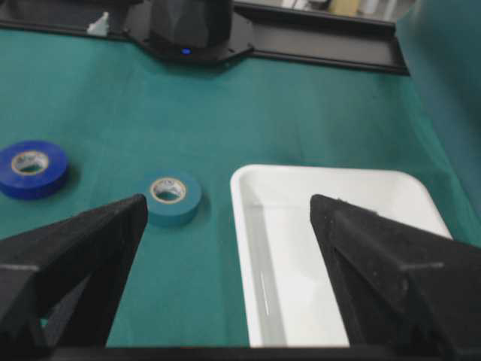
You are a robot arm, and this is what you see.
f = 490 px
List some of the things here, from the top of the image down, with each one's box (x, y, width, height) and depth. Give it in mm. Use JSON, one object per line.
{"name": "blue tape roll", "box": [0, 141, 68, 58], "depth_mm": 515}
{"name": "white plastic tray", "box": [231, 165, 220, 182], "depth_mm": 455}
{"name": "blue tape roll", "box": [141, 170, 60, 56], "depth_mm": 513}

